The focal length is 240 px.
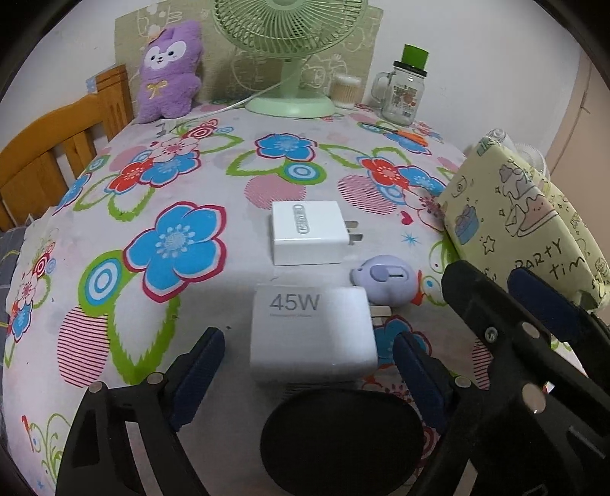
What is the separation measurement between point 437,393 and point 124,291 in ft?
0.591

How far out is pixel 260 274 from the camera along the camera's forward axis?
0.146m

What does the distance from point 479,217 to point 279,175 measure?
0.601 feet

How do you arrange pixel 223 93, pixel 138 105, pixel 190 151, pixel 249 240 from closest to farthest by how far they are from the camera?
pixel 249 240
pixel 190 151
pixel 138 105
pixel 223 93

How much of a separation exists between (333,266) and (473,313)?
0.327 feet

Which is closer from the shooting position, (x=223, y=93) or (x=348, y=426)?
(x=348, y=426)

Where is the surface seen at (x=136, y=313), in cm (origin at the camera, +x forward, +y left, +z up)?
(11.6, 10.7, -2.9)

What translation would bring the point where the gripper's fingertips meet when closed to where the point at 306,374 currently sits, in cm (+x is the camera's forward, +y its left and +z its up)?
(-3.9, 0.0, -1.1)

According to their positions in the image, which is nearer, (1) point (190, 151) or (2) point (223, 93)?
(1) point (190, 151)

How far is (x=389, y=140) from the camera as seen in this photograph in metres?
0.323

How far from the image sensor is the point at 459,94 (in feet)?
1.461

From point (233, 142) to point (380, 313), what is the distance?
259 millimetres

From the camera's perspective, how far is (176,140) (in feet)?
0.839

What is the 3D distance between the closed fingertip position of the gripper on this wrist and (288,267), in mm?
42

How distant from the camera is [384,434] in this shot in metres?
0.079

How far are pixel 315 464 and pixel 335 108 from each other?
0.503m

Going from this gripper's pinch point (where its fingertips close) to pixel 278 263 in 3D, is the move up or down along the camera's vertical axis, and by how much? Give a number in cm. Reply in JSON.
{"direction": "up", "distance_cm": 3.6}

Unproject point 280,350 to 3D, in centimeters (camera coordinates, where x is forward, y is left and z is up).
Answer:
(9.3, 1.1, -3.5)

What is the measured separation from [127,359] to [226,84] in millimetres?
536

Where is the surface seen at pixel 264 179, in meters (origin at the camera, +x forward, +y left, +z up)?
(0.207, 0.041, 0.082)

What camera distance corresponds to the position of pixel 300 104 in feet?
1.074

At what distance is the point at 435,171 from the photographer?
0.924 ft

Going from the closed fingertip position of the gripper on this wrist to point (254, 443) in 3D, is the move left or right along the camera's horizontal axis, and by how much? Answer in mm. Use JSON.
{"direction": "left", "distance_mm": 25}

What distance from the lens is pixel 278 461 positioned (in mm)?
69

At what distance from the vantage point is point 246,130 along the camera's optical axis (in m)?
0.281

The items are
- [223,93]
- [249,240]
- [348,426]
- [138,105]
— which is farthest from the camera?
[223,93]
